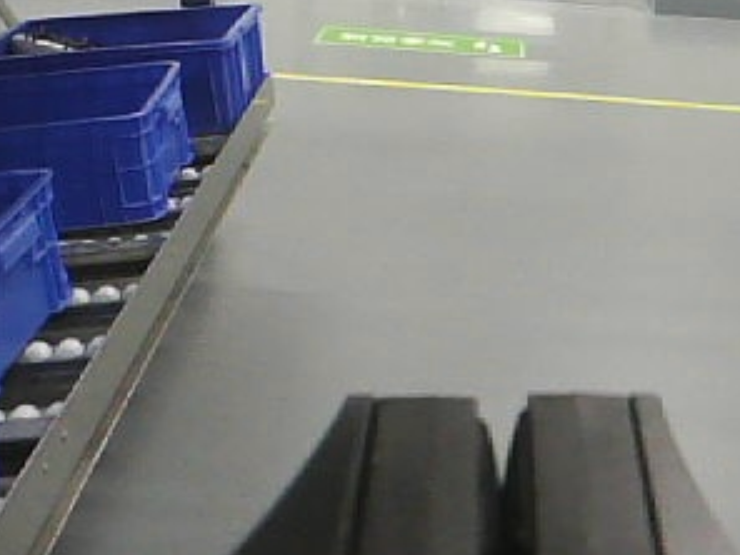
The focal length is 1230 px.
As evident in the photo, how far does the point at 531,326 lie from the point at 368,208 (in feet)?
2.23

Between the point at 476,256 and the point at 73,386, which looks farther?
the point at 476,256

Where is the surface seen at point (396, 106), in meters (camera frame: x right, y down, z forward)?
(0.079, -0.514, 3.674)

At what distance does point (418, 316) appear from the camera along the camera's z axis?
2.36 m

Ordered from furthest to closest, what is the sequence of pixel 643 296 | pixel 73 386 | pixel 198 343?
pixel 643 296 > pixel 198 343 > pixel 73 386

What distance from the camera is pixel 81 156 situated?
1.74 metres

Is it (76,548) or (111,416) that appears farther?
(76,548)

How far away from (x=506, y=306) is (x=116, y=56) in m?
0.88

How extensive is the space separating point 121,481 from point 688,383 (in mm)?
962

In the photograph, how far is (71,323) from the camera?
4.964 ft

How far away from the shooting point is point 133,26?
2.37 metres

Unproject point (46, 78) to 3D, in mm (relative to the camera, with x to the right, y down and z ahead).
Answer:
(-506, -314, 1961)

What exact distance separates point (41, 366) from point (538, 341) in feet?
3.57

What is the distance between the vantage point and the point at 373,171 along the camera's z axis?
3125 mm

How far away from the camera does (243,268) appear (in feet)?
8.34

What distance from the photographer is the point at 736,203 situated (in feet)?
9.71

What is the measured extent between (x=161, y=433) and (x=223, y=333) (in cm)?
34.1

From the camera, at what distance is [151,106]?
1.77m

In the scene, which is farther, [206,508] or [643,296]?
[643,296]

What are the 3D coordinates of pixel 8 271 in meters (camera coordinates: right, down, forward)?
(-0.382, -0.010, 1.362)

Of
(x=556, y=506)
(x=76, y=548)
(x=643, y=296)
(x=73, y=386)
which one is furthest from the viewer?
(x=643, y=296)

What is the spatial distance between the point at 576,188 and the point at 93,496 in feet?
5.28

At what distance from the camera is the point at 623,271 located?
257.3 centimetres
